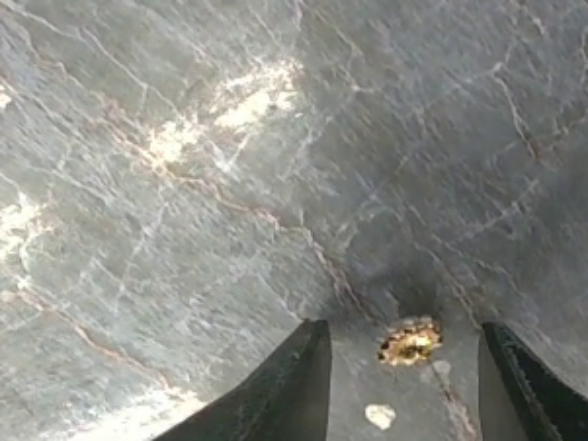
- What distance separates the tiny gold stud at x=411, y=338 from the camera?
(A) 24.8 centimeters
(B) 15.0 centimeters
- (B) 15.0 centimeters
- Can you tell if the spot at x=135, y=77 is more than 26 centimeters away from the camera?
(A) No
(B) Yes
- (A) No
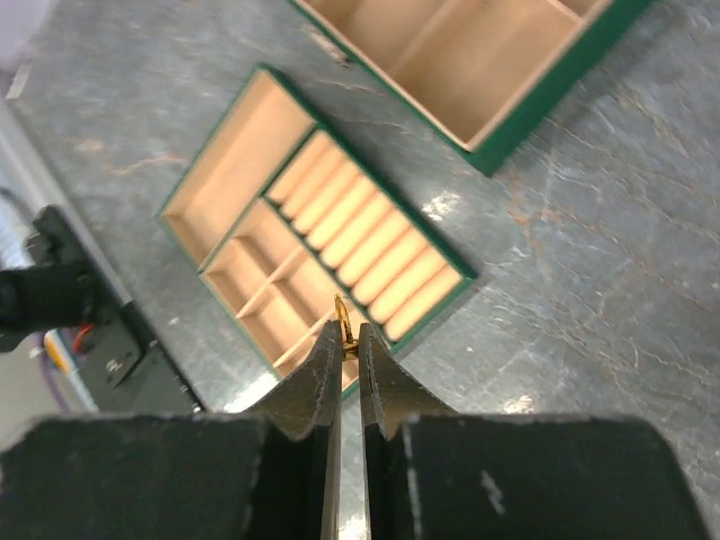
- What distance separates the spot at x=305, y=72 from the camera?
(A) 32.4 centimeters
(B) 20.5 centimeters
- (A) 32.4 centimeters
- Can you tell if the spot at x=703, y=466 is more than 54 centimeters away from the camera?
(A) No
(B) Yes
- (A) No
